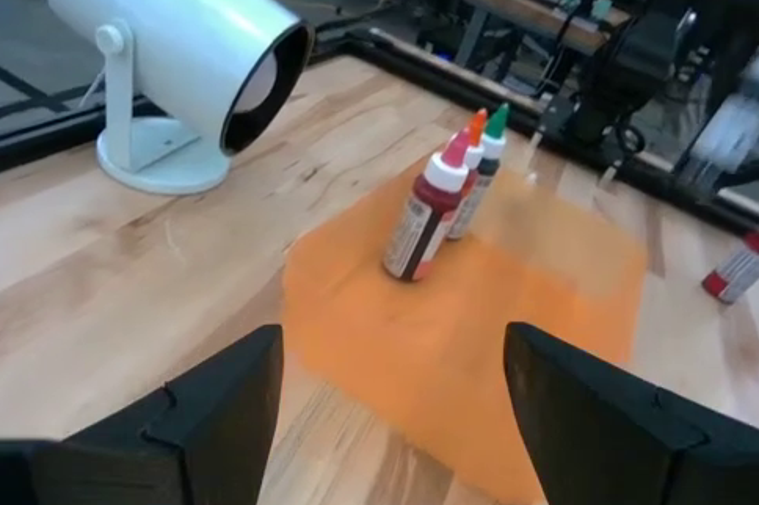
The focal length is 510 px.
How much more forward travel do the fingers need to be level with the red bottle near (430, 209)? A rough figure will do. Reply in plain English. To be level with the red bottle near (430, 209), the gripper must still advance 253 mm.
Could you work out how far sideways the hand must move to line up with the red bottle near (430, 209)? A rough figure will do. Reply in plain English. To be in line with the red bottle near (430, 209), the fingertips should slide 44 mm right.
